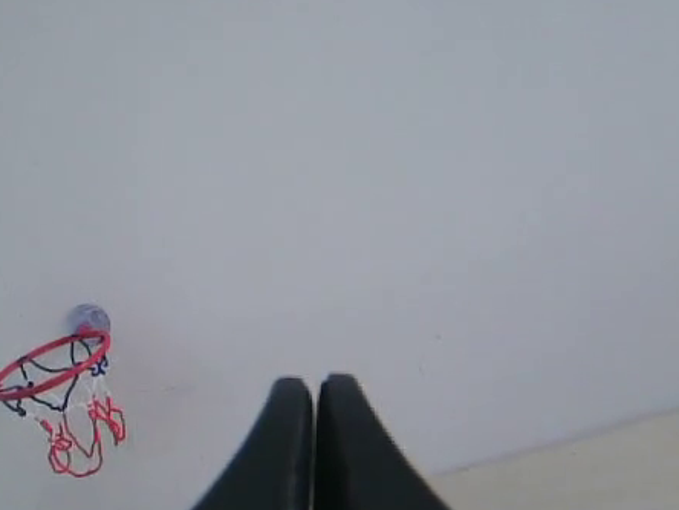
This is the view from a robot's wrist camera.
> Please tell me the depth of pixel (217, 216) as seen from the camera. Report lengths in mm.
About 672 mm.
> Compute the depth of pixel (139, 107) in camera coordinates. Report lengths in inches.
The depth is 25.7 in.
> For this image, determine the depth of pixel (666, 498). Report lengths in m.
0.565 m or so.
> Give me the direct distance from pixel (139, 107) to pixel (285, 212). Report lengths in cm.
Close to 15.6 cm.
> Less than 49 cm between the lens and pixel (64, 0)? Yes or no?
no
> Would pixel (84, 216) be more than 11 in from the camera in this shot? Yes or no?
yes
